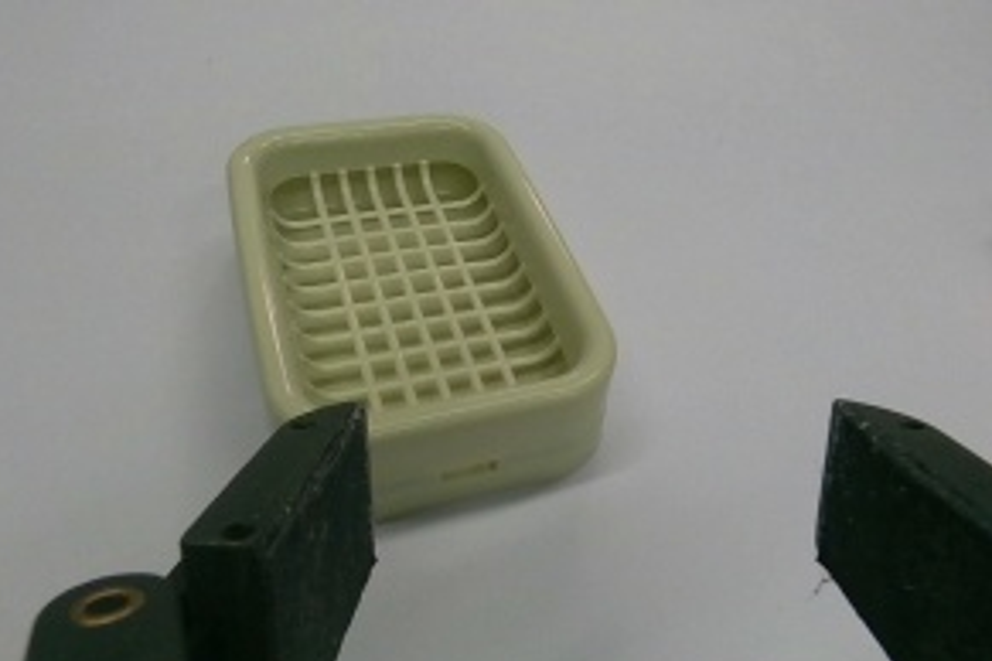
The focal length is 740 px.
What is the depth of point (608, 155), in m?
0.291
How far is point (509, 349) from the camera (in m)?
0.204
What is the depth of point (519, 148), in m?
0.287
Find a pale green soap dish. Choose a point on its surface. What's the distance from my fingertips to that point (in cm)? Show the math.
Where the fingertips would meet: at (581, 458), depth ≈ 11.4 cm
Pale green soap dish: at (431, 318), depth ≈ 21.3 cm
Forward = object depth - fingertip depth = 21.3 - 11.4 = 9.9 cm
Right of the fingertips ≈ -3.5 cm
Down from the fingertips ≈ -3.4 cm
Total distance = √(forward² + right² + down²) = √(9.9² + (-3.5)² + (-3.4)²) = 11.0 cm
